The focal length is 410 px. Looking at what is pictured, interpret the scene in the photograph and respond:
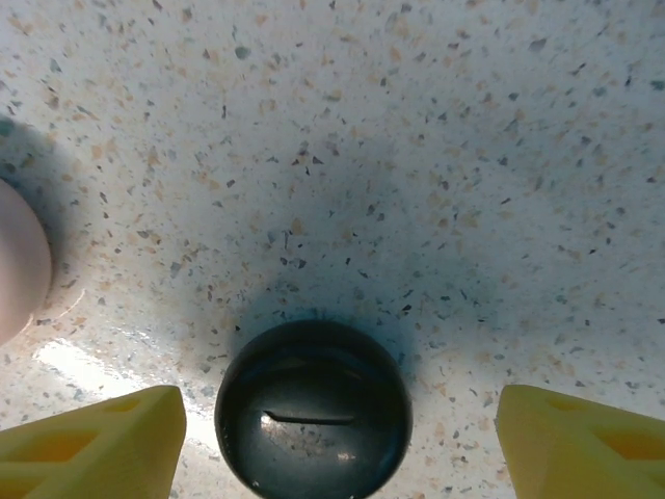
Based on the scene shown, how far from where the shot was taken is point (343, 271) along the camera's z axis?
108 millimetres

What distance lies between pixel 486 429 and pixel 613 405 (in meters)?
0.04

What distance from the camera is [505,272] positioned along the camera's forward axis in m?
0.11

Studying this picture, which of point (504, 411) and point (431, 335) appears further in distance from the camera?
point (431, 335)

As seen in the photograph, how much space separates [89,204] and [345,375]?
7.8cm

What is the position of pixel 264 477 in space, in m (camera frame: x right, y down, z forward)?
(-0.017, 0.054, 0.098)

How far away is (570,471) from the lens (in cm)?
6.5

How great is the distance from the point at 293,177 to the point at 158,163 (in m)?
0.03

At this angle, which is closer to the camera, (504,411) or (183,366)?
(504,411)

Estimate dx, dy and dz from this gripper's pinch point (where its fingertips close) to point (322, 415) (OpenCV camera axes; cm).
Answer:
(-0.4, 0.3, 0.2)

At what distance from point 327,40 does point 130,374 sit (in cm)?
10.3

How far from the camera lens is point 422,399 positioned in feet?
0.38

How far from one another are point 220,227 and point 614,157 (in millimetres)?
103

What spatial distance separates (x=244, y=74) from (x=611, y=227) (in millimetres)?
102

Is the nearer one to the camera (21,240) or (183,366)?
(21,240)

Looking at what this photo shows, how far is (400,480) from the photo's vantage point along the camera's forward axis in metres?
0.12

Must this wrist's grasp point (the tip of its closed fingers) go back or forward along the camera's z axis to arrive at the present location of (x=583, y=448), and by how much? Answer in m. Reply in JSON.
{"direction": "back", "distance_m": 0.031}

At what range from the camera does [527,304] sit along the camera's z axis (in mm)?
110

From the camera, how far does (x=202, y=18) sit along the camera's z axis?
97 mm

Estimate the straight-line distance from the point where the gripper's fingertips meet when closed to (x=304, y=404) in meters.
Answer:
0.008

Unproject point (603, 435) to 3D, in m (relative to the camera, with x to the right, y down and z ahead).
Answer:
(0.047, 0.031, 0.070)

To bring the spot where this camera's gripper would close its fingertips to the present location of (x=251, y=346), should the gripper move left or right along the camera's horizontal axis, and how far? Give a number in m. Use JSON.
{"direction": "left", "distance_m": 0.021}

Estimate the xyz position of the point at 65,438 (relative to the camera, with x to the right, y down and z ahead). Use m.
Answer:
(-0.048, 0.033, 0.072)

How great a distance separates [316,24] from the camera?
9.7 centimetres

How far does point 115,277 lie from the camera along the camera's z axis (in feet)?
0.35
